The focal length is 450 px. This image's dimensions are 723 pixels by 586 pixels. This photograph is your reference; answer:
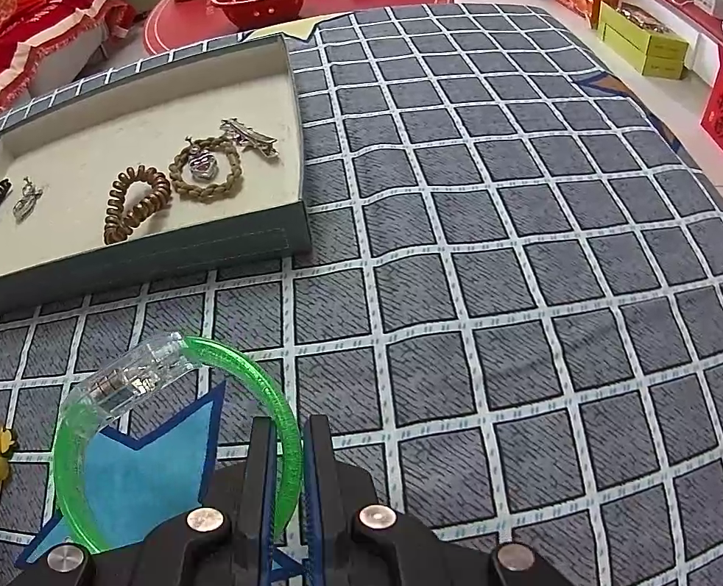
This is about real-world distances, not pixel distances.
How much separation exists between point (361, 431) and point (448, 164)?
0.165 meters

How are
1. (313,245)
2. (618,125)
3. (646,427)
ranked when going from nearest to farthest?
(646,427) < (313,245) < (618,125)

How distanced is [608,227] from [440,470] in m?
0.162

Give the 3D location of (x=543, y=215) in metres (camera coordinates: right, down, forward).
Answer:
(0.101, -0.043, 0.232)

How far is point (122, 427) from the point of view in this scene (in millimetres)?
178

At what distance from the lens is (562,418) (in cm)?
16.9

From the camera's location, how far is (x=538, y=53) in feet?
1.134

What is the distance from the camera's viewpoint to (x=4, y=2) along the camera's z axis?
49.22 inches

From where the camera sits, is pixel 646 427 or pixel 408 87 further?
pixel 408 87

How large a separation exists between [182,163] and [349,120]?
11.4 centimetres

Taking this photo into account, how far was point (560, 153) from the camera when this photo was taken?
10.28 inches

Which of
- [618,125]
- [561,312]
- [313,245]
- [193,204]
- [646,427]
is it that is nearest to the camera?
[646,427]

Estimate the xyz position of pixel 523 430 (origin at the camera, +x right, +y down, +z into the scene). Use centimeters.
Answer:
(6.7, 5.3, 16.8)

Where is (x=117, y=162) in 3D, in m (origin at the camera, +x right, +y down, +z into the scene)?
(-0.177, -0.100, 0.292)

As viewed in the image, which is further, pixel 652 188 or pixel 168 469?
pixel 652 188

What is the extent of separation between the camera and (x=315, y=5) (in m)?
0.746

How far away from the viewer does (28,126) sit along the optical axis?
317 mm

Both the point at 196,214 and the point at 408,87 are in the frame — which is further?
the point at 408,87

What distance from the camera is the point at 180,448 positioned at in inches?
6.73

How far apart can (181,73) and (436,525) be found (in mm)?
363

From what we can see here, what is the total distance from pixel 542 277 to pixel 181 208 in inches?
8.03

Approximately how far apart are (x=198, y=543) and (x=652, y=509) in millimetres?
174

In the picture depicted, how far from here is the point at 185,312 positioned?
21.2 centimetres
